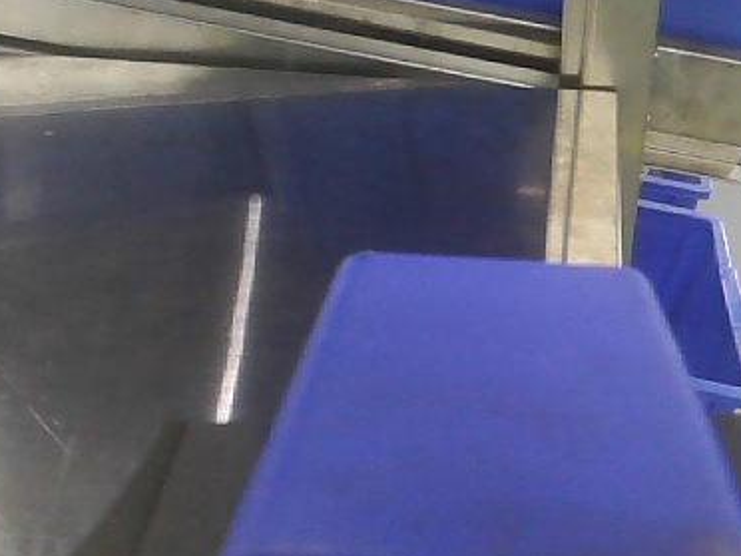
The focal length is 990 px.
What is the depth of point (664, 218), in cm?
128.4
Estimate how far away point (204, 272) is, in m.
0.485
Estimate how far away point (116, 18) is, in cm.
68.7
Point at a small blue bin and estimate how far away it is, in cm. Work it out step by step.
Position in the image: (493, 529)
Endpoints: (247, 490), (736, 490)
Apparent size = 736 - 247 = 489 px
True size: about 3.9 cm
Distance = focal length * true size / apparent size = 990 * 3.9 / 489 = 7.9 cm
